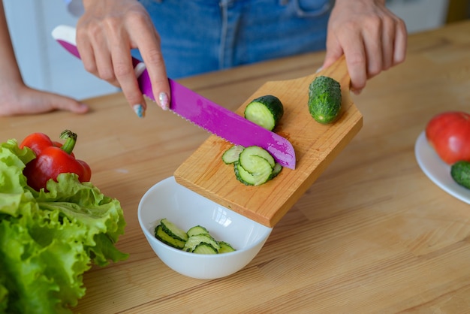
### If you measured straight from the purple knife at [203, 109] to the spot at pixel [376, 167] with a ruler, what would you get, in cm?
Approximately 25.2 centimeters.

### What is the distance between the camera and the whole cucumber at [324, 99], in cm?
Approximately 94.1 centimeters.

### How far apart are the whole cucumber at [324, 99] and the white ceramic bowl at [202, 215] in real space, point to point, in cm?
Approximately 18.9 centimeters.

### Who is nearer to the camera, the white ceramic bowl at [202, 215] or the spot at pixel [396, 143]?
The white ceramic bowl at [202, 215].

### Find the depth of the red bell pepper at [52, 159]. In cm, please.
Approximately 88.7 centimeters.

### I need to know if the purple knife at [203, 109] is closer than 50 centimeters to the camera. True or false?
False.

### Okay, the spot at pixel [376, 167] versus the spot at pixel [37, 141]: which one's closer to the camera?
The spot at pixel [37, 141].

